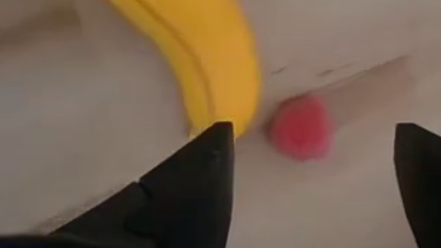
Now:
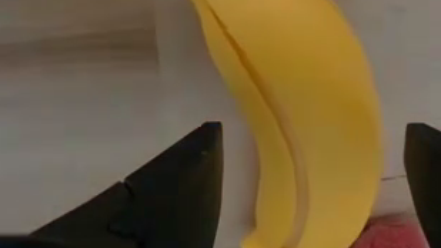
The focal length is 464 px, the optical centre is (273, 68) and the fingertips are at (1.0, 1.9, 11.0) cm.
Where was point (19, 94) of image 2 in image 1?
out of view
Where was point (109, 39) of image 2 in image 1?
[42, 20]
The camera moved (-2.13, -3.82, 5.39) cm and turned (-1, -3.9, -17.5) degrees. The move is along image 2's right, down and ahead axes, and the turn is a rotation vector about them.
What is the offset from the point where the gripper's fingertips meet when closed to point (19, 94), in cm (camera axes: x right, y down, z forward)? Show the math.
Same point in image 1: out of view, so can't triangulate
Depth by eye ≈ 12.5 cm
Right of the camera = (x − centre x) × depth / focal length = (19 − 273) × 12.5 / 464 = -6.8 cm
Down from the camera = (y − centre y) × depth / focal length = (94 − 68) × 12.5 / 464 = 0.7 cm
From the fingertips = (right, down, depth) − fingertips = (-6.8, 0.7, 12.5) − (1.0, 1.9, 11.0) = (-7.8, -1.2, 1.5) cm
Between the fingers? no
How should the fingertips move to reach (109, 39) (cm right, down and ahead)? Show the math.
Same point in image 1: (42, 20)
Lens distortion: small
With the camera's turn undone = (42, 20) rotated by (1, 3.9, 17.5) degrees = (104, -47)
Parallax in y = -47 − 39 = -86 px
Pixels from centre = -47 − 68 = -115 px
Depth = (focal length × move down − pixels from centre × move ahead) / parallax = (464 × (-3.82) − (-115) × 5.39) / (-86) = (-1772.48 − (-619.85)) / (-86) = -1152.63 / (-86) = 13.4 cm
Right of the camera = (x − centre x) × depth / focal length = (109 − 273) × 13.4 / 464 = -4.7 cm
Down from the camera = (y − centre y) × depth / focal length = (39 − 68) × 13.4 / 464 = -0.8 cm
From the fingertips = (right, down, depth) − fingertips = (-4.7, -0.8, 13.4) − (1.0, 1.9, 11.0) = (-5.7, -2.7, 2.4) cm
Between the fingers? no
